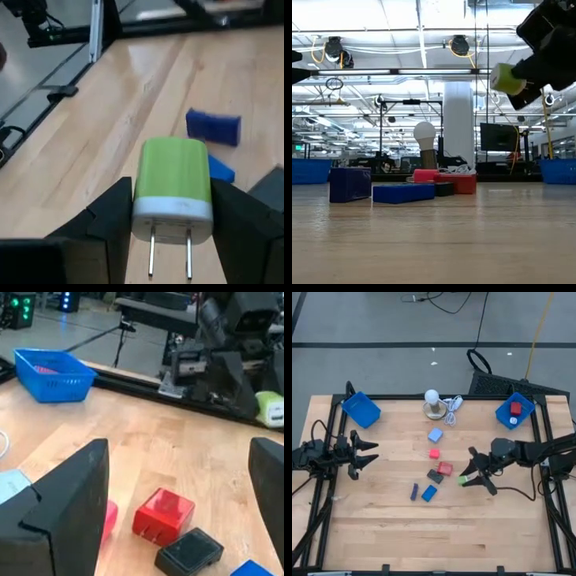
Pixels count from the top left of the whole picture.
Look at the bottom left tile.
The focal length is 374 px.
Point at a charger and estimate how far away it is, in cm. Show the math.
Pixel: (272, 412)
Edges: (273, 392), (273, 427)
Apparent span = 427 - 392 = 35 px
Actual span ~ 3.6 cm
Depth = focal length * actual span / apparent span = 374 * 3.6 / 35 = 38.5 cm
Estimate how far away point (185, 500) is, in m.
0.398
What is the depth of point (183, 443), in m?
0.608
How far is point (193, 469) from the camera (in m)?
0.528
